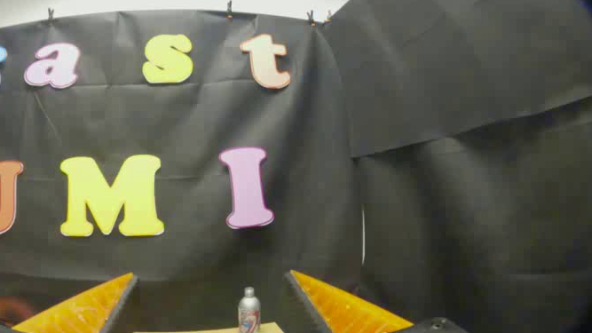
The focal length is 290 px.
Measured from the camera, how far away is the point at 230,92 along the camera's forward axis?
1011 mm

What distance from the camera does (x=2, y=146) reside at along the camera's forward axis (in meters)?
0.588

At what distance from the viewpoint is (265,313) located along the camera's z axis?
3.046 feet

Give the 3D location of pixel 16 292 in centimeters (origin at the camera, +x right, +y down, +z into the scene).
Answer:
(-91.0, 53.0, 52.7)

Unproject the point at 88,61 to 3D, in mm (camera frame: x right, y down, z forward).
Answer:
(-756, -474, 803)

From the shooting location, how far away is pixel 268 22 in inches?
46.33

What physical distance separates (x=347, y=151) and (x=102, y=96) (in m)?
0.976

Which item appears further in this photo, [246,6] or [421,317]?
[246,6]

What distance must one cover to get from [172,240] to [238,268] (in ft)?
0.844

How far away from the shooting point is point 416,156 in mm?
869

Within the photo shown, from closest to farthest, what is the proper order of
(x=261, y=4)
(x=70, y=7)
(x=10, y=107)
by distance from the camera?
(x=10, y=107), (x=70, y=7), (x=261, y=4)

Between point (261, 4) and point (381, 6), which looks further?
point (261, 4)

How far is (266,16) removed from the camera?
3.888 feet

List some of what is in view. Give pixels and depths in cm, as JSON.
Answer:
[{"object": "bottle", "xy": [248, 313], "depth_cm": 71.1}]

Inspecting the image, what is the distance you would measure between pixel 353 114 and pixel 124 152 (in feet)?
2.915

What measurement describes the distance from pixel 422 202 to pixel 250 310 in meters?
0.631

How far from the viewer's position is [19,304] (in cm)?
52.1

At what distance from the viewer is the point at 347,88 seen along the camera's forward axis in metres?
1.161
